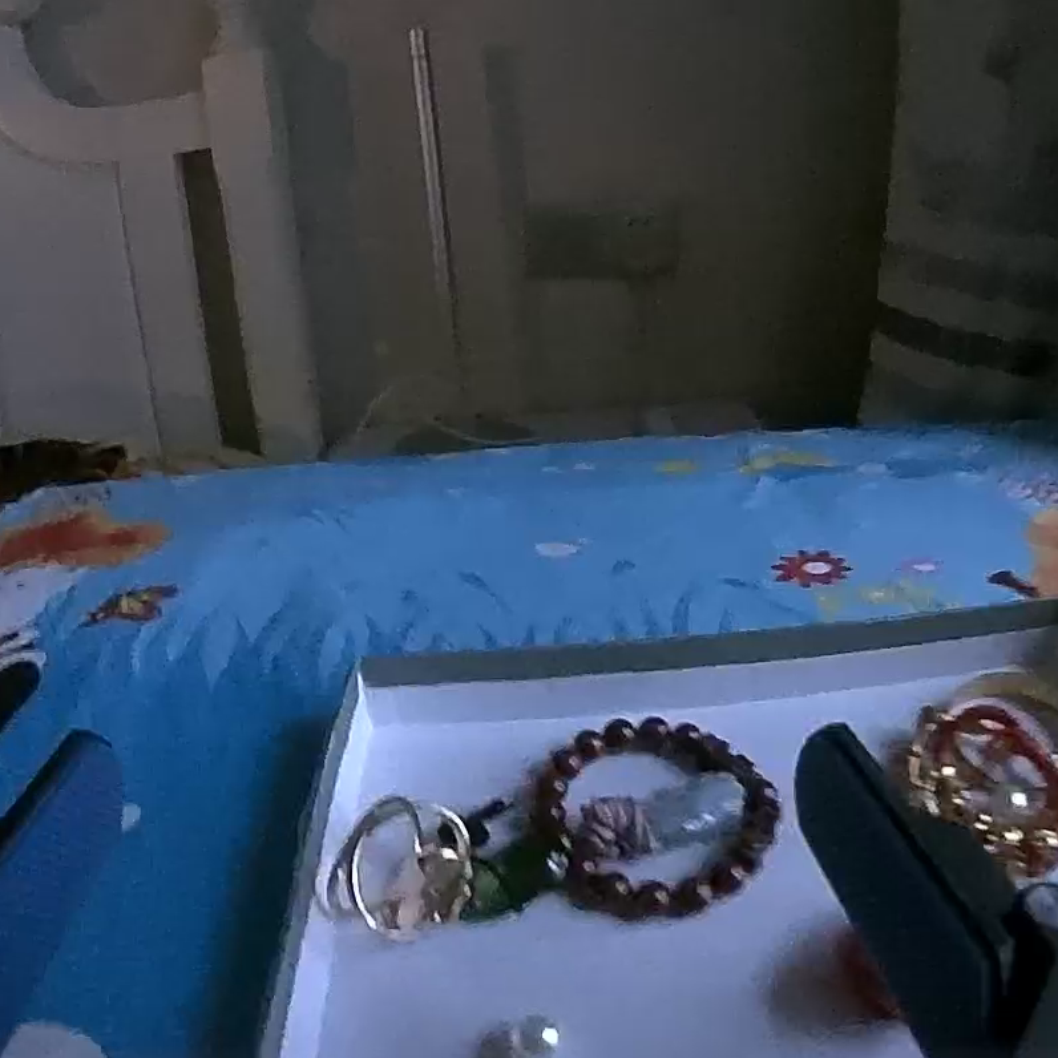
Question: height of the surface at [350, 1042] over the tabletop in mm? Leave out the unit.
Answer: 0

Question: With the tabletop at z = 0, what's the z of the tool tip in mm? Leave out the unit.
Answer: 120

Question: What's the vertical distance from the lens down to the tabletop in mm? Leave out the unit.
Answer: 212

